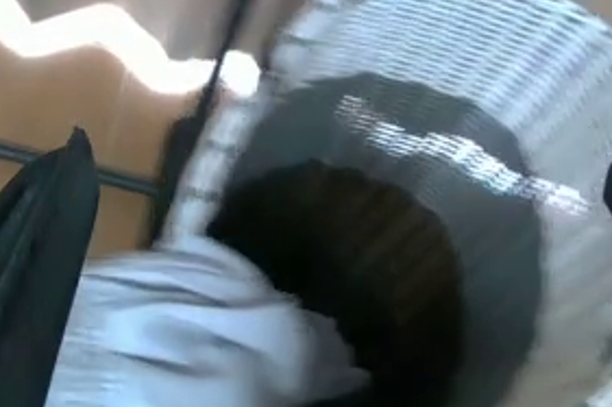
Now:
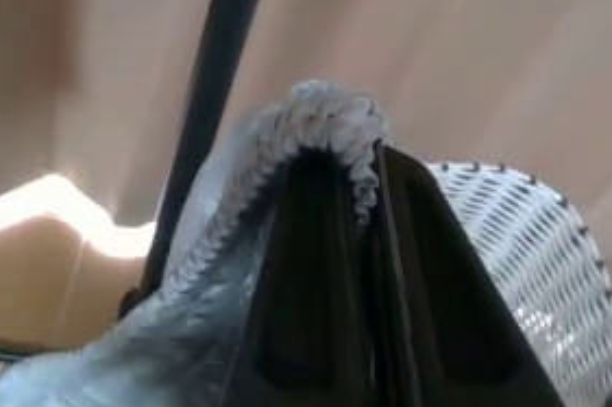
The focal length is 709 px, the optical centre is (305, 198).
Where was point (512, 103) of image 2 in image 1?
out of view
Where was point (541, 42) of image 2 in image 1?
out of view
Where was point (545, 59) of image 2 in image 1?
out of view
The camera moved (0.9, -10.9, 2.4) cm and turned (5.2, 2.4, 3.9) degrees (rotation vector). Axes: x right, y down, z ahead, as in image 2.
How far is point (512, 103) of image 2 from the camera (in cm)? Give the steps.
Match in image 1: out of view, so can't triangulate
Depth ~ 76.0 cm
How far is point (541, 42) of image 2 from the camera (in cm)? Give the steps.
Match in image 1: out of view, so can't triangulate
Depth ~ 69.1 cm
